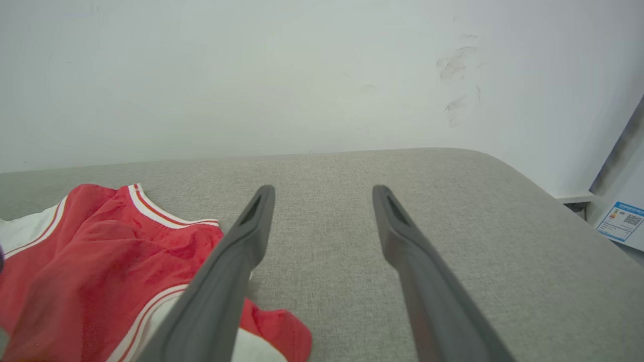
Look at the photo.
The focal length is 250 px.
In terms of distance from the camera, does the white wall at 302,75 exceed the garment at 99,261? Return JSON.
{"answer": true}
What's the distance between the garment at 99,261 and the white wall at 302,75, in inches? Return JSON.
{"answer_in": 19.0}
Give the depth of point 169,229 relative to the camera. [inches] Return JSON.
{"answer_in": 9.9}
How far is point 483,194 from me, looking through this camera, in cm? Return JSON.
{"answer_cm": 30.6}
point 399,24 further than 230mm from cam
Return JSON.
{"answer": true}
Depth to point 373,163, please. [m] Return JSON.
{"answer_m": 0.383}
